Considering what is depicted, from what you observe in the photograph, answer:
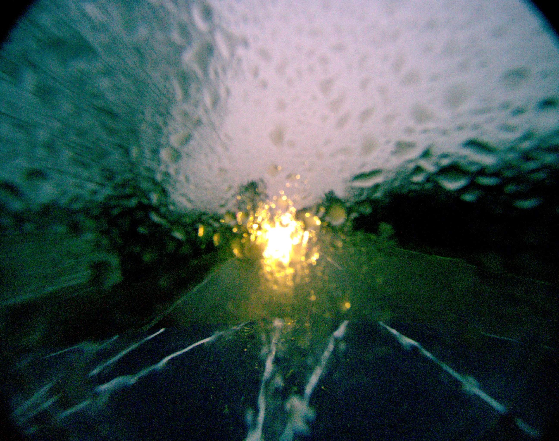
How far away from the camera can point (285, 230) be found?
902 inches

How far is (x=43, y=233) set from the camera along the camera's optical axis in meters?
62.1

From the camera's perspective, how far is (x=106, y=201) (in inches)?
268

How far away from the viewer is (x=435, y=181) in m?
13.2

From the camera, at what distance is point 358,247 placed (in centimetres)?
1110

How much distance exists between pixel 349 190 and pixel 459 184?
30940 mm

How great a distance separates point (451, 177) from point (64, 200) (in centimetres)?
1792

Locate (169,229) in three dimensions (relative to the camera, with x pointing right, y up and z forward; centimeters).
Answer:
(-475, -30, 836)

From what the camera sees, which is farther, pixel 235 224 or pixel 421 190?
pixel 235 224

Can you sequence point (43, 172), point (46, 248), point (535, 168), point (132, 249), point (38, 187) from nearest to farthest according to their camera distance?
point (38, 187) → point (43, 172) → point (132, 249) → point (535, 168) → point (46, 248)

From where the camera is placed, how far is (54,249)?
93.4ft

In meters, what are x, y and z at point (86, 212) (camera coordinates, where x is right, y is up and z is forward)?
(-5.89, 0.31, 5.94)

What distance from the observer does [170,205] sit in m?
8.59

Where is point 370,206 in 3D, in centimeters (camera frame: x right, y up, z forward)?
(1083, 190, 2360)

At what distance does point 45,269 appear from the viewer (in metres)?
15.6

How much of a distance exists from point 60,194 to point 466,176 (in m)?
18.5

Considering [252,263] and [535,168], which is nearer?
[252,263]

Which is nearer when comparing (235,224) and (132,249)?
(132,249)

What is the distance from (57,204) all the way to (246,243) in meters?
9.87

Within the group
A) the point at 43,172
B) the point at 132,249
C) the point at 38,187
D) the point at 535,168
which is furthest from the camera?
the point at 535,168

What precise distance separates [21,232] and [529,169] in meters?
105

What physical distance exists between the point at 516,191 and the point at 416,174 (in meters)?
7.27

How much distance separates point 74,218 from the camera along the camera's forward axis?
595 centimetres
